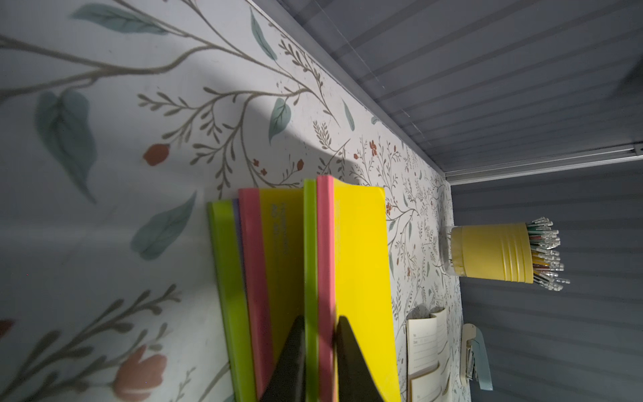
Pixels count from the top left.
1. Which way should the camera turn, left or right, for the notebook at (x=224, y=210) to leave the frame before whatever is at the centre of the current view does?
right
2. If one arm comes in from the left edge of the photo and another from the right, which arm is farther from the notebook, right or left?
right
